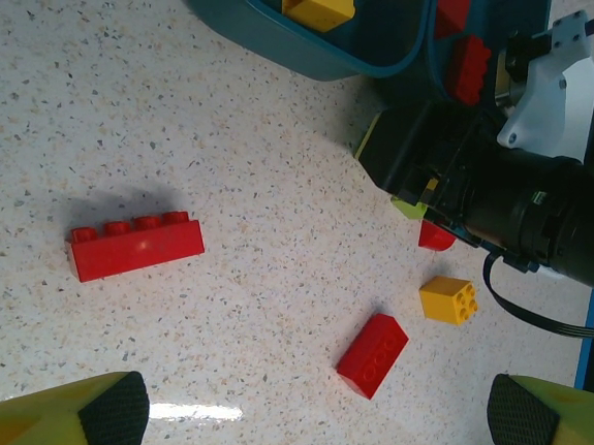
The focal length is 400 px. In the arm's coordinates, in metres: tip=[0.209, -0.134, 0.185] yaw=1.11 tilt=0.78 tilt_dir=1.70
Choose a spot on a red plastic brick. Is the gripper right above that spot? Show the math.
Red plastic brick: at (364, 367)
Where the gripper would land: (126, 288)
Error right in the picture ≈ 0.170 m
Error up in the picture ≈ -0.077 m
Picture right, in the arm's axes = (cos(yaw), sin(yaw)) = (cos(1.11), sin(1.11)) = (0.445, 0.896)
Picture up, in the arm's axes = (-sin(yaw), cos(yaw)) = (-0.896, 0.445)
Move = error right × picture right + error up × picture up = 0.170 × (0.445, 0.896) + (-0.077) × (-0.896, 0.445) = (0.145, 0.118) m
New position = tip + move = (0.209, -0.134) + (0.145, 0.118) = (0.354, -0.016) m
Distance to move = √(0.145² + 0.118²) = 0.187 m
Lined up (within 0.02 m)? 0.187 ≥ 0.02, so no
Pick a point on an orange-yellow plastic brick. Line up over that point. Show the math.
Orange-yellow plastic brick: at (448, 298)
Where the gripper would land: (126, 288)
Error right in the picture ≈ 0.264 m
Error up in the picture ≈ -0.032 m
Picture right, in the arm's axes = (cos(yaw), sin(yaw)) = (cos(1.11), sin(1.11)) = (0.445, 0.896)
Picture up, in the arm's axes = (-sin(yaw), cos(yaw)) = (-0.896, 0.445)
Move = error right × picture right + error up × picture up = 0.264 × (0.445, 0.896) + (-0.032) × (-0.896, 0.445) = (0.146, 0.222) m
New position = tip + move = (0.209, -0.134) + (0.146, 0.222) = (0.355, 0.088) m
Distance to move = √(0.146² + 0.222²) = 0.266 m
Lined up already (within 0.02 m)? 0.266 ≥ 0.02, so no
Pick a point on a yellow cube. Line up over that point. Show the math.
Yellow cube: at (319, 16)
Where the gripper would land: (126, 288)
Error right in the picture ≈ 0.121 m
Error up in the picture ≈ 0.179 m
Picture right, in the arm's axes = (cos(yaw), sin(yaw)) = (cos(1.11), sin(1.11)) = (0.445, 0.896)
Picture up, in the arm's axes = (-sin(yaw), cos(yaw)) = (-0.896, 0.445)
Move = error right × picture right + error up × picture up = 0.121 × (0.445, 0.896) + 0.179 × (-0.896, 0.445) = (-0.107, 0.188) m
New position = tip + move = (0.209, -0.134) + (-0.107, 0.188) = (0.102, 0.054) m
Distance to move = √((-0.107)² + 0.188²) = 0.216 m
Lined up already (within 0.02 m)? 0.216 ≥ 0.02, so no
